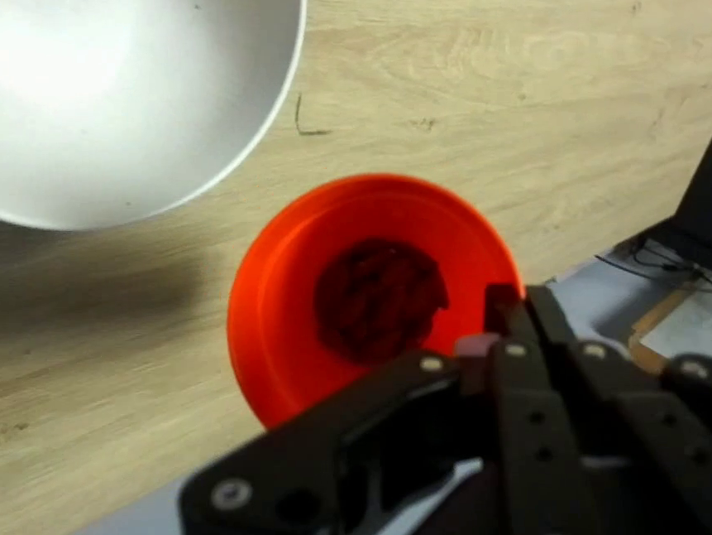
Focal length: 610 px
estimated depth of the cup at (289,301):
19.4 cm
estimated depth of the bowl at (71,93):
25.2 cm
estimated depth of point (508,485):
7.8 cm
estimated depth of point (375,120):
40.0 cm
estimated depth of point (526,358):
12.3 cm
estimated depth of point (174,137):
26.4 cm
